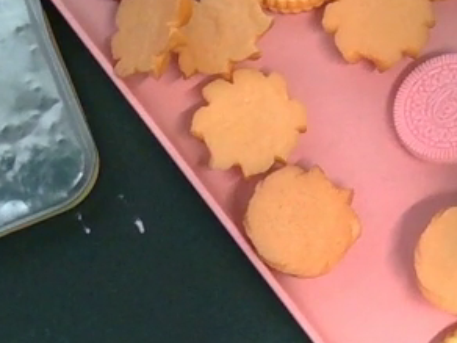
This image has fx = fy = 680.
**State whether the pink cookie at x=449, y=102 lies to the right or left of the orange cookie at x=302, y=224 as seen in the image.**
right

**Given a 7.9 cm finger opening, is the orange cookie at x=302, y=224 too wide?**
no

**Is the orange cookie at x=302, y=224 down or up from the pink cookie at x=449, y=102, going by the image?**
down

